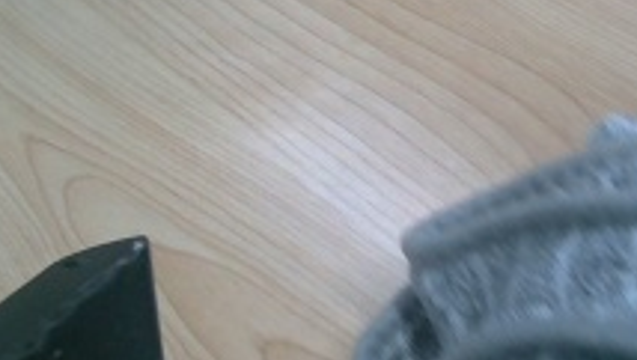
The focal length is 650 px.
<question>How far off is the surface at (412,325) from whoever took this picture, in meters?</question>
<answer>That's 0.171 meters.</answer>
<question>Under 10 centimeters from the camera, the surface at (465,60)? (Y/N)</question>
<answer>N</answer>
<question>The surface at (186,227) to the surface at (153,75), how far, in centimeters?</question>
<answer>I get 7.1 centimeters.</answer>
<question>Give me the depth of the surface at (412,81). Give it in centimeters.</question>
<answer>23.5 centimeters or so.</answer>
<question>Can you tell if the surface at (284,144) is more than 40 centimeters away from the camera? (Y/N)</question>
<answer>N</answer>
